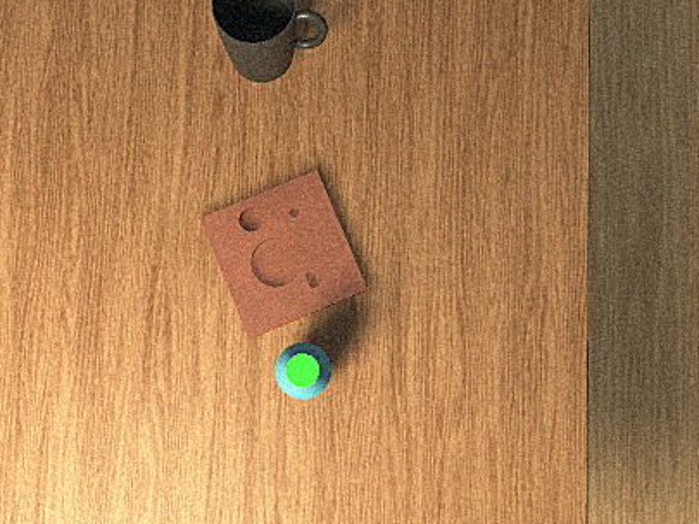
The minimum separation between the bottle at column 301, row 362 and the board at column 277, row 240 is 2.7 cm.
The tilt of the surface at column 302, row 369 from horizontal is 0 degrees.
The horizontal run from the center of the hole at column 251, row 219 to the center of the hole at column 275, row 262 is 5.3 cm.
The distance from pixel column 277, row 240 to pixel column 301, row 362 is 17.5 cm.
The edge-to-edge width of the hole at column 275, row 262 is 5.3 cm.
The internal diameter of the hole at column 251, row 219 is 2.6 cm.
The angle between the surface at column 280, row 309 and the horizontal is 0 degrees.
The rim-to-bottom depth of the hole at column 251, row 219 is 1.0 cm.
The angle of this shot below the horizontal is 80 degrees.
